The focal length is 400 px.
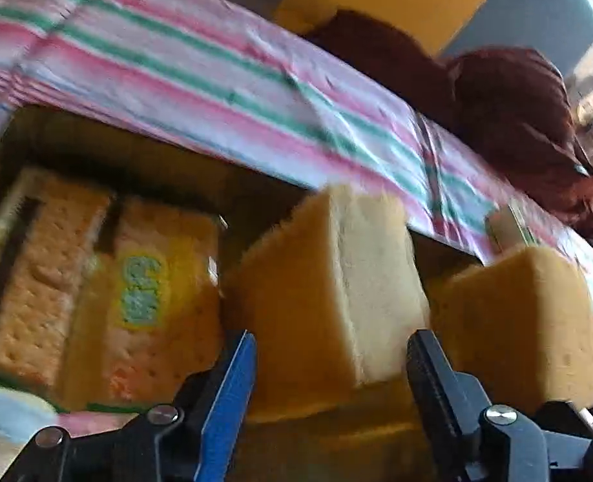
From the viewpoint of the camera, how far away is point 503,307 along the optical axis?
0.466 ft

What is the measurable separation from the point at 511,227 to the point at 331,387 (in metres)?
0.318

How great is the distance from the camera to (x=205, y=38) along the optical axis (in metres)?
0.275

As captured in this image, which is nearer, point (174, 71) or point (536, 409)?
point (536, 409)

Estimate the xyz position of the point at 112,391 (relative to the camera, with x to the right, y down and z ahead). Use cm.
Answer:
(-6.7, 5.4, 12.4)

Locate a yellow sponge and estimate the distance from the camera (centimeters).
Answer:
[333, 293], 12.2 centimeters

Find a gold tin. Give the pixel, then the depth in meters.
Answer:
(36, 131), 0.140 meters

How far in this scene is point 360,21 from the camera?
52.2cm

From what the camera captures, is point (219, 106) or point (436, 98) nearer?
point (219, 106)

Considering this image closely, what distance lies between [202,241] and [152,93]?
11.6cm

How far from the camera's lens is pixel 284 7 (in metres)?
0.735

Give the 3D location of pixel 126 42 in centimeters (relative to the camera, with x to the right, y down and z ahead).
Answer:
(-12.2, -13.6, 23.4)

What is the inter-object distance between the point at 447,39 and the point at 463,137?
19.24 inches

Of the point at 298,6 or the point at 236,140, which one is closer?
the point at 236,140

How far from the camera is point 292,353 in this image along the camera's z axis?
0.128 metres

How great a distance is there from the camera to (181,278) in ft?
0.530

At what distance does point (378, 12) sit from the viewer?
29.17 inches

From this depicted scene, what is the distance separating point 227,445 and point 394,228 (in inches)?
3.96

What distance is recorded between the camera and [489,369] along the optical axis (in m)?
0.141
